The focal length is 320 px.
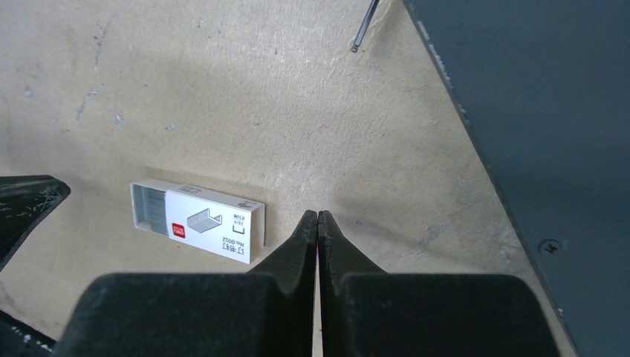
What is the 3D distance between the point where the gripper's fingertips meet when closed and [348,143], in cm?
3.7

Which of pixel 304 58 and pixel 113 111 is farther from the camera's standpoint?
pixel 113 111

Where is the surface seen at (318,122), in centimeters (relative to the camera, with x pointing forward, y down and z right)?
(15.4, -2.9, -0.1)

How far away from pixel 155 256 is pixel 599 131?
23.7 cm

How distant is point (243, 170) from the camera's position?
0.17 metres

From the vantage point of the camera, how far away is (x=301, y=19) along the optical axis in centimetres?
14.1

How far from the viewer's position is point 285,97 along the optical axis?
155mm

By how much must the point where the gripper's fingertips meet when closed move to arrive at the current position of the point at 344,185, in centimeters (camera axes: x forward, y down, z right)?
(1.0, -1.4, 1.3)

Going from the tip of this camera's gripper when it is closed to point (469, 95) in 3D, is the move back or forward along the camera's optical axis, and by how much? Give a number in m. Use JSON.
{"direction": "back", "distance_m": 0.058}

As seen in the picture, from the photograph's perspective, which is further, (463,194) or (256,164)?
(256,164)

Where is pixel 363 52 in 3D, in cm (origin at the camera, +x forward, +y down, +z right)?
(13.8, -5.6, 1.8)

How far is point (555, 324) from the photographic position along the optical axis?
0.15 m

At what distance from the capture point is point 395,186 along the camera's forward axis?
153mm

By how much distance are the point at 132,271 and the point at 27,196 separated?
8.1cm

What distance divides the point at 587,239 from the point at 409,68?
0.286ft

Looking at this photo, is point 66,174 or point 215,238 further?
point 66,174

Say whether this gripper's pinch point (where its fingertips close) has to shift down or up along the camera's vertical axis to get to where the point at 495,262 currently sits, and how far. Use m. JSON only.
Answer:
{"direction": "down", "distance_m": 0.021}

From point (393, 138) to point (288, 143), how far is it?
0.168 ft

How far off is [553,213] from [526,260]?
61mm

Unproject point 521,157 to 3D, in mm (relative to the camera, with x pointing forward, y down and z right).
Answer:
(93, -8, 59)

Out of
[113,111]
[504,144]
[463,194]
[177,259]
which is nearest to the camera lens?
[504,144]

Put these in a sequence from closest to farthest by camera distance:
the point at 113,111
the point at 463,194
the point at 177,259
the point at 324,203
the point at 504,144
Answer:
1. the point at 504,144
2. the point at 463,194
3. the point at 324,203
4. the point at 113,111
5. the point at 177,259

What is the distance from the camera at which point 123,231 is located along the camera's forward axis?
0.22 m

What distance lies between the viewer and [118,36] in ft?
0.56

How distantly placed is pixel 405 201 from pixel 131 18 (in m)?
0.17

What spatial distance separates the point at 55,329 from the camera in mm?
286

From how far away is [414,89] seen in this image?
137 millimetres
